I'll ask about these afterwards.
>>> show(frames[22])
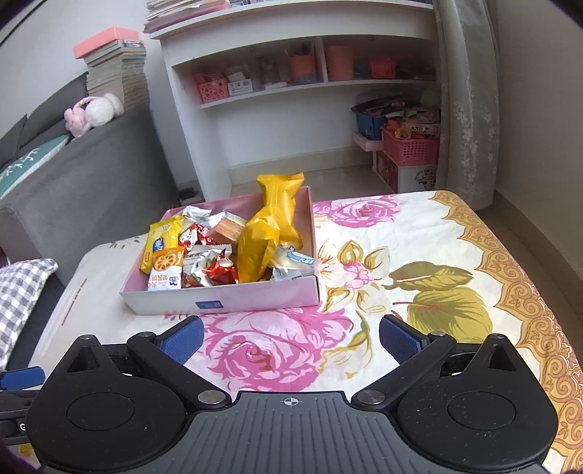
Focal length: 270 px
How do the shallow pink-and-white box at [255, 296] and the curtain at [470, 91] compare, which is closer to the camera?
The shallow pink-and-white box

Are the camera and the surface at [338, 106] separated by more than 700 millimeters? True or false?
True

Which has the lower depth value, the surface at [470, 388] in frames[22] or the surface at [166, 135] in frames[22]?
The surface at [470, 388] in frames[22]

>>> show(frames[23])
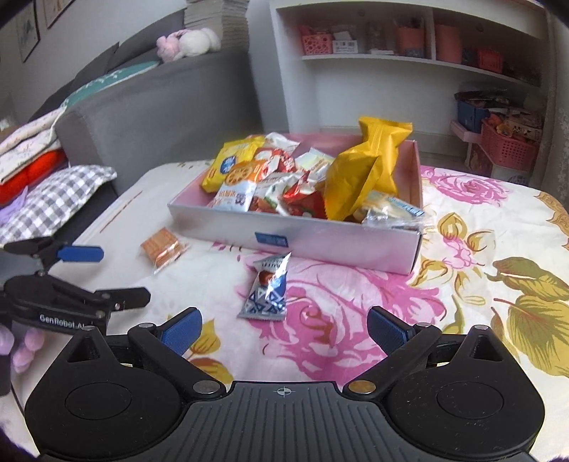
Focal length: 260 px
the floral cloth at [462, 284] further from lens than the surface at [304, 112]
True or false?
False

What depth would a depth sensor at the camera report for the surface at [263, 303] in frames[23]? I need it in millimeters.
200 millimeters

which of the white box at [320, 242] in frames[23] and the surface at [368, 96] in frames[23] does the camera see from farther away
The surface at [368, 96] in frames[23]

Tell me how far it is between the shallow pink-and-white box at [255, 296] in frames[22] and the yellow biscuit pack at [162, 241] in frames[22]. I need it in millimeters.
172 millimeters

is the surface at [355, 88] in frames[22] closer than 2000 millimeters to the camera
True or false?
True

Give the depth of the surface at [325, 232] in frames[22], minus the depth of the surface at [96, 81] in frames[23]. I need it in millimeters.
-141 millimeters

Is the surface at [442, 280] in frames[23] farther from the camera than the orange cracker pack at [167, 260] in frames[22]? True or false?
False

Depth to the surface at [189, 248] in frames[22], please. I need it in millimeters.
356 millimeters

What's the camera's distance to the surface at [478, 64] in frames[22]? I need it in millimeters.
520 millimeters

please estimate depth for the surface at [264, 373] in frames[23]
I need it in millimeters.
167 millimeters

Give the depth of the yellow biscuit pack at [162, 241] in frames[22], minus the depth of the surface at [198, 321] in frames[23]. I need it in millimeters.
236 millimeters

